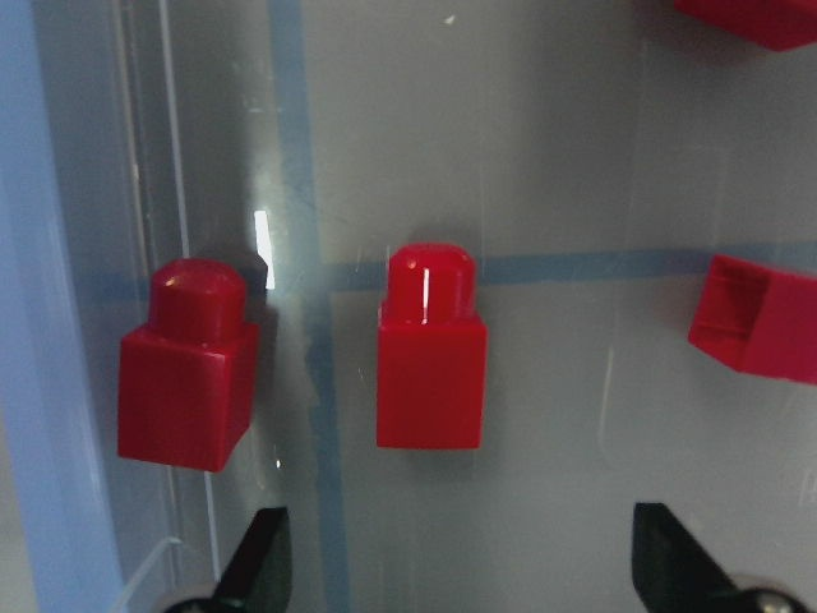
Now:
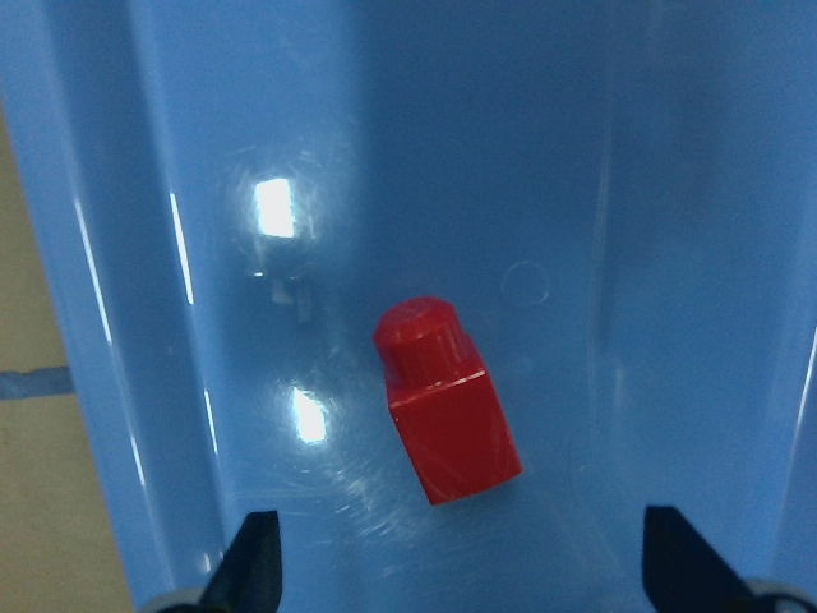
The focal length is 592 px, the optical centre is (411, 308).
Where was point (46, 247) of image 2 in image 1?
out of view
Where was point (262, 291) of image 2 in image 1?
out of view
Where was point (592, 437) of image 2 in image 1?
out of view
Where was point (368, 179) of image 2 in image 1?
out of view
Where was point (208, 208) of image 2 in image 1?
out of view
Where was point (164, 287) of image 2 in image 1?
out of view
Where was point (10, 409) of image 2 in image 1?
out of view
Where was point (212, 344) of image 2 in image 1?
out of view
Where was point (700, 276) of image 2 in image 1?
out of view
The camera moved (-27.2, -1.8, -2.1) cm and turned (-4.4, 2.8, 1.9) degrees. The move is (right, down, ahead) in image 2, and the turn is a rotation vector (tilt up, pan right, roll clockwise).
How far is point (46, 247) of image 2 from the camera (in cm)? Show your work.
In image 1: out of view, so can't triangulate
Depth: about 14.7 cm
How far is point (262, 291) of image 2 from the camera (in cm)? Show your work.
In image 1: out of view, so can't triangulate
Depth: about 18.4 cm
